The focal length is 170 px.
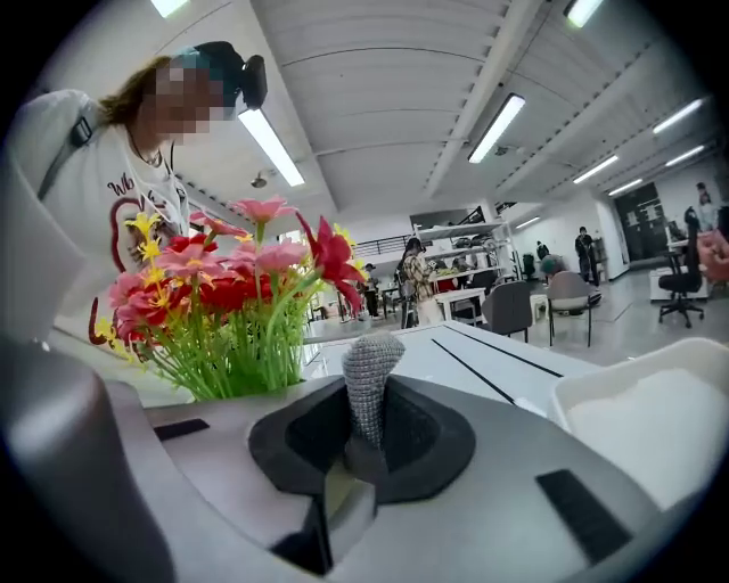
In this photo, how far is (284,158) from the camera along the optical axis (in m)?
1.506

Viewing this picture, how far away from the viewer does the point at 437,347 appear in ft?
1.170

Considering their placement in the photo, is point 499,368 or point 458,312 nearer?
point 499,368

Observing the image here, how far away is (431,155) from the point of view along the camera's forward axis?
226.3 centimetres

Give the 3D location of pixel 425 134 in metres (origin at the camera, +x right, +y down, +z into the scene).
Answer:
(0.796, -2.145, 1.831)

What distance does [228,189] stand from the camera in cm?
203.0

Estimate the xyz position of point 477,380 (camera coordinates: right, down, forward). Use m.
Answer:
(0.151, 0.126, 0.196)

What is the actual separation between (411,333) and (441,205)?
417.7 cm

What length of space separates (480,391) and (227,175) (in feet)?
10.478

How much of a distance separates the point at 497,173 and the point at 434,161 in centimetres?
165.8

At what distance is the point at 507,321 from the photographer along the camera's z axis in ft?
3.694

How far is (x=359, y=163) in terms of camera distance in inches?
90.80

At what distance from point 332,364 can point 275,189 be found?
3140 millimetres

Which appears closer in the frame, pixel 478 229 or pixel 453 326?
pixel 453 326

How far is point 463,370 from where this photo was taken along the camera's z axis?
0.235 m

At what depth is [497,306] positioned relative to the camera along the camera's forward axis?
113.5 cm

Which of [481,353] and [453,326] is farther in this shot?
[453,326]
